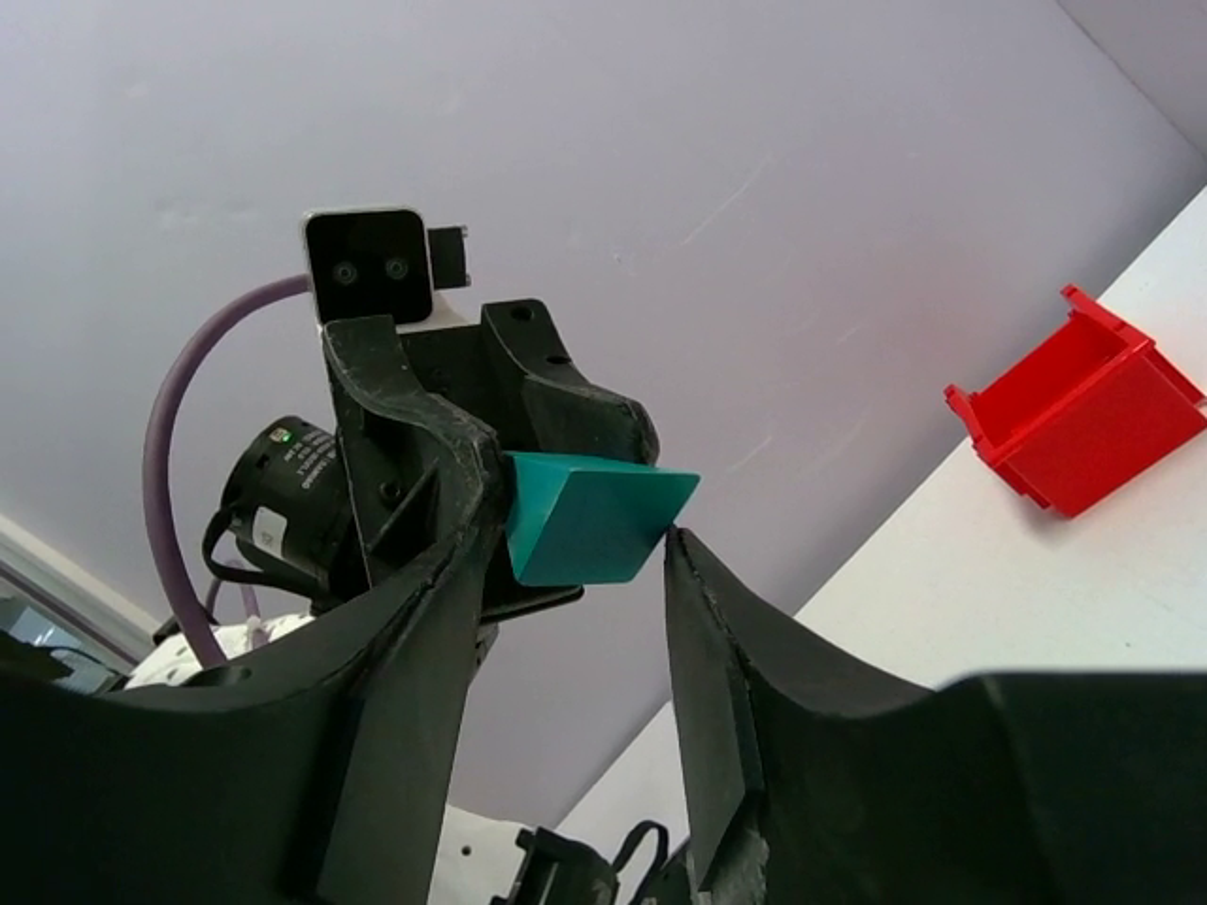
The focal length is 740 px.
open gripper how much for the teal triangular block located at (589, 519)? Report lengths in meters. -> ~0.032 m
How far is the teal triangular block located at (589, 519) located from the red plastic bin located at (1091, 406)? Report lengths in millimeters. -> ~461 mm
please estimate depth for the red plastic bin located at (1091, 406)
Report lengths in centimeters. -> ~46.6 cm
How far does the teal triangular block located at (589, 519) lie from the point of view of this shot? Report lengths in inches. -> ~5.2 in
